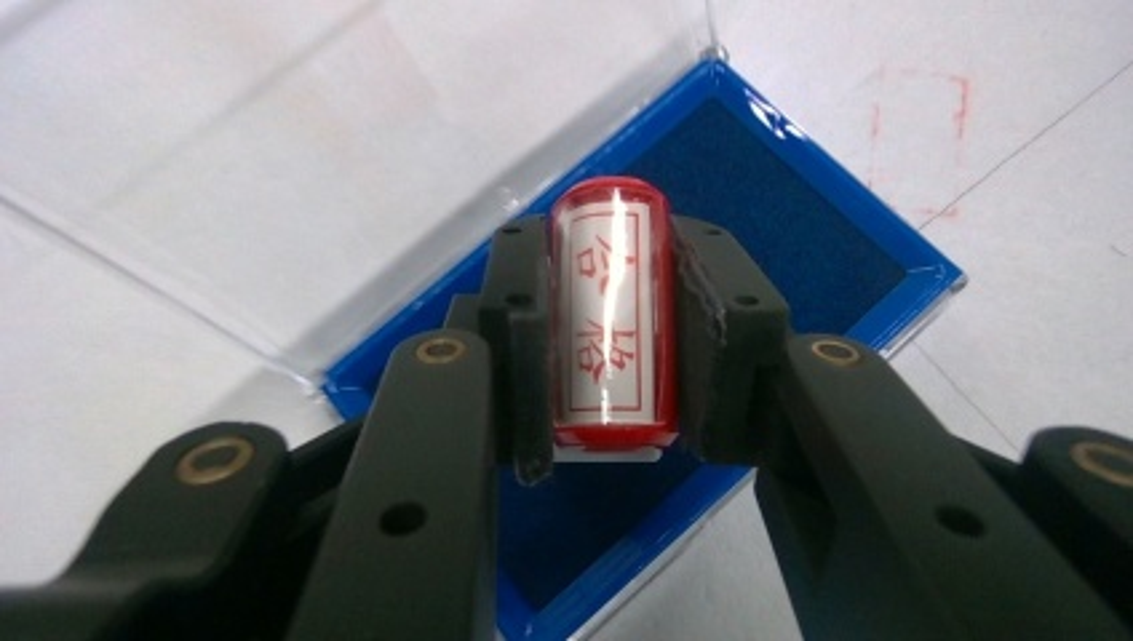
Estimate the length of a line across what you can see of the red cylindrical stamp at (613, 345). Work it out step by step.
Real size ≈ 4.8 cm
Edges: (613, 177), (613, 450)
Size in pixels = 450 − 177 = 273 px
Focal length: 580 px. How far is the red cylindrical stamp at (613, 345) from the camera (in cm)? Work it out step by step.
Distance = focal length × real size ÷ size in pixels = 580 × 4.8 ÷ 273 = 10.2 cm
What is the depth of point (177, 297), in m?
0.166
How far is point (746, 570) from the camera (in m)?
0.137
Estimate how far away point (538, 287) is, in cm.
8.9
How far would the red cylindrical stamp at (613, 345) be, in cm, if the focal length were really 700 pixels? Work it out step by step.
Distance = focal length × real size ÷ size in pixels = 700 × 4.8 ÷ 273 = 12.3 cm
